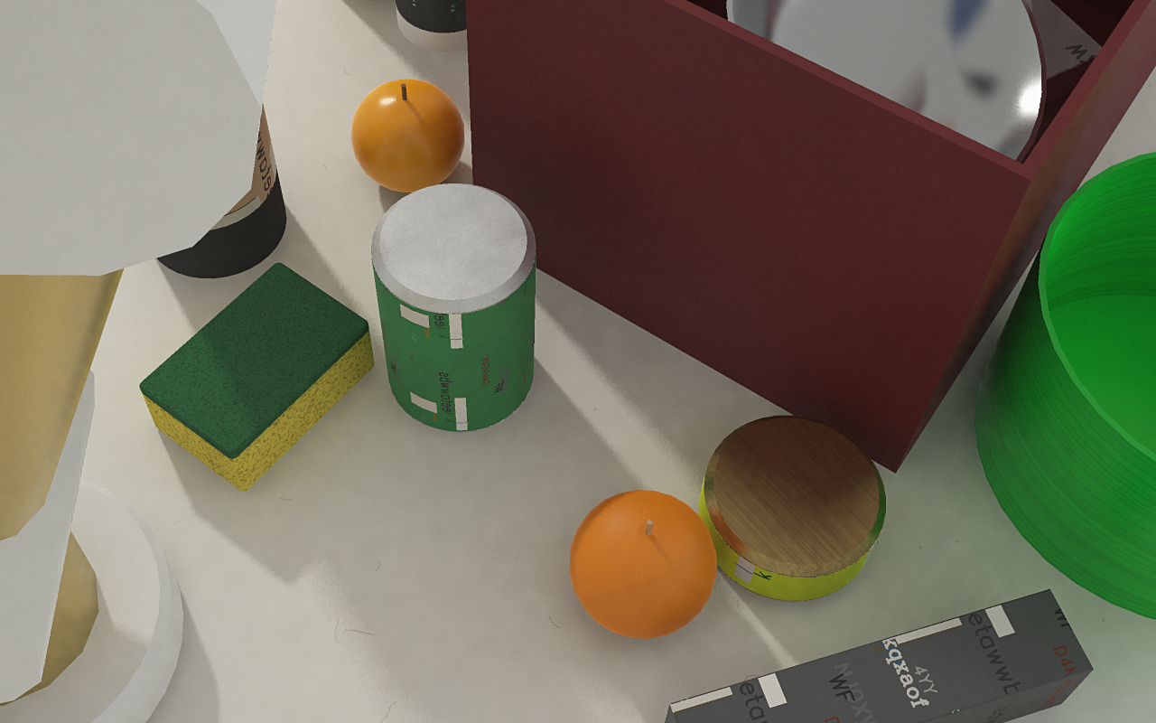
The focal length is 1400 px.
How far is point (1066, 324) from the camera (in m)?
0.745
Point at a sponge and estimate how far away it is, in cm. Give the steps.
Pixel: (259, 375)
Opposite edges: (183, 446), (334, 299)
Apparent size = sqrt((334 - 183)**2 + (446 - 299)**2) = 211 px
Physical size ~ 10.1 cm
Distance = focal length * physical size / apparent size = 1400 * 10.1 / 211 = 67.0 cm
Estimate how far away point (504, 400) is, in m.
0.685
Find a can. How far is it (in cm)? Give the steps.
Pixel: (792, 507)
Opposite edges: (706, 469), (874, 546)
Apparent size = sqrt((874 - 706)**2 + (546 - 469)**2) = 185 px
Physical size ~ 8.3 cm
Distance = focal length * physical size / apparent size = 1400 * 8.3 / 185 = 62.8 cm
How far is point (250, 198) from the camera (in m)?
0.713
